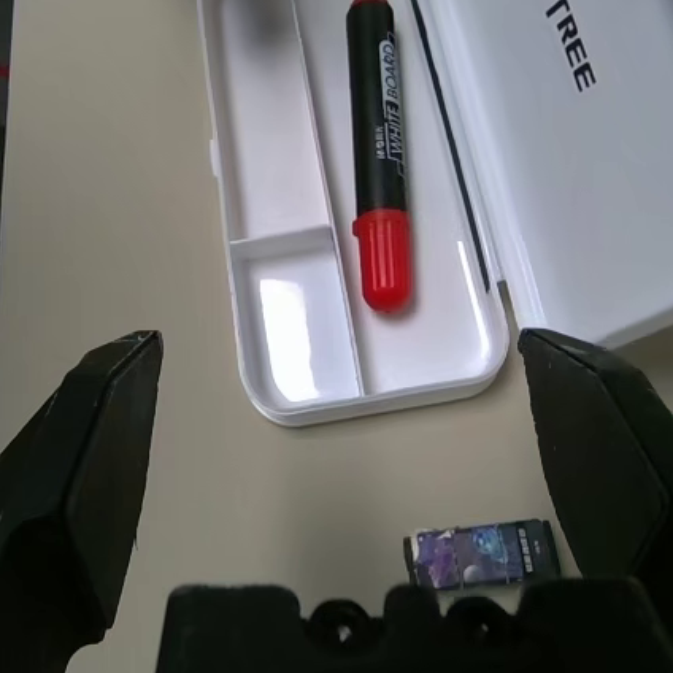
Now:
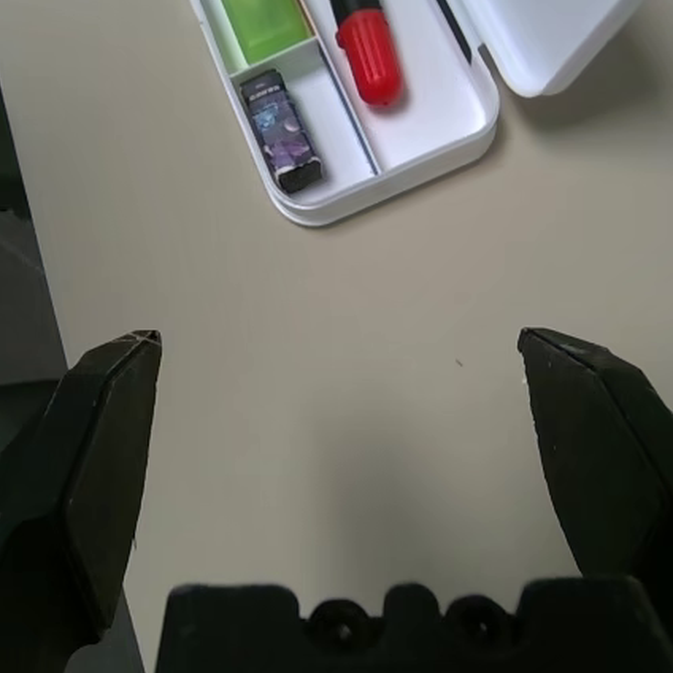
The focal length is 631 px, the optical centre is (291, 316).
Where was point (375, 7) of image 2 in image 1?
[400, 208]
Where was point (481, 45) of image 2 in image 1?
[502, 280]
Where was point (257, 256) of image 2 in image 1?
[215, 442]
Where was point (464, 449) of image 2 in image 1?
out of view
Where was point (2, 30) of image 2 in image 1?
[21, 124]
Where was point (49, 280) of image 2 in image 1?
out of view
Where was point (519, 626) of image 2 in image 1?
on the gripper
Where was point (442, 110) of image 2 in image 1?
[446, 334]
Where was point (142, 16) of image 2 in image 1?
[163, 146]
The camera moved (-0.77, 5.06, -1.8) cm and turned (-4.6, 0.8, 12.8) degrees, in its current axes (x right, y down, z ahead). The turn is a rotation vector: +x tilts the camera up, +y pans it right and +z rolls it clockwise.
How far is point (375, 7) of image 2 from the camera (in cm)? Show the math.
Match in image 1: (400, 208)
Lens distortion: small
Corrected for the turn = (400, 208) rotated by (4.6, -0.8, -12.8) degrees = (360, 135)
Parallax in y = 135 − 7 = 128 px
Pixels from centre = 135 − 316 = -181 px
Depth = (focal length × move down − pixels from centre × move ahead) ÷ parallax = (631 × 5.06 − (-181) × (-1.8)) ÷ 128 = (3192.86 − 325.8) ÷ 128 = 2867.06 ÷ 128 = 22.4 cm
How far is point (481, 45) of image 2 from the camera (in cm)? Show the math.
Match in image 1: (502, 280)
Lens distortion: small
Corrected for the turn = (502, 280) rotated by (4.6, -0.8, -12.8) degrees = (476, 184)
Parallax in y = 184 − 45 = 139 px
Pixels from centre = 184 − 316 = -132 px
Depth = (focal length × move down − pixels from centre × move ahead) ÷ parallax = (631 × 5.06 − (-132) × (-1.8)) ÷ 139 = (3192.86 − 237.6) ÷ 139 = 2955.26 ÷ 139 = 21.3 cm
